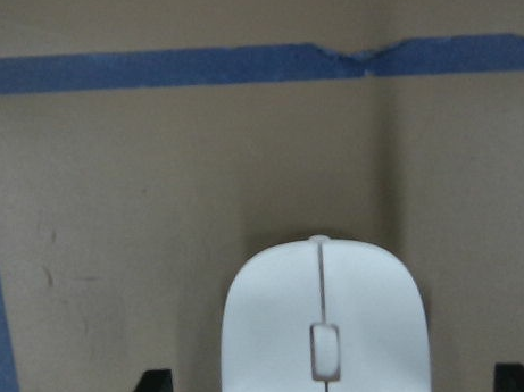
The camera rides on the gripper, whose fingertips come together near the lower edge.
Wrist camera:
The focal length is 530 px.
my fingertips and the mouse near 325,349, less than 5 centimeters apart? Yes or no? yes
